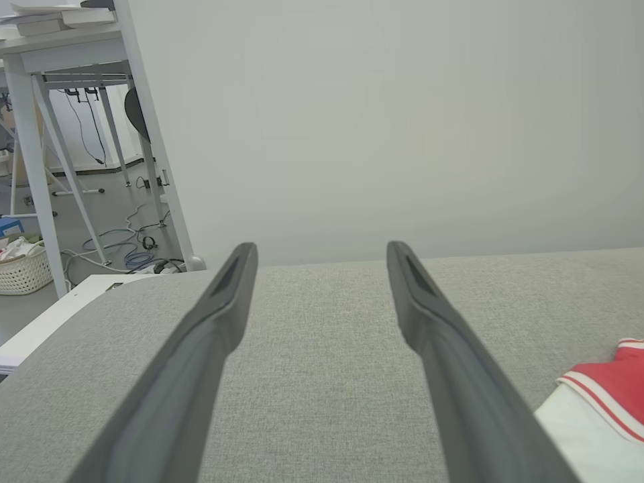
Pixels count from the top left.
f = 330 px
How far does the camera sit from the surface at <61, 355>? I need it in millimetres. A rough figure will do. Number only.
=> 346
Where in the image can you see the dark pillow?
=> Not in view
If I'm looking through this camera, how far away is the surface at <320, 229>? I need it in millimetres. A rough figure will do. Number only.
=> 703
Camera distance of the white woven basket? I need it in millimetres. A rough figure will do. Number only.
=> 1074
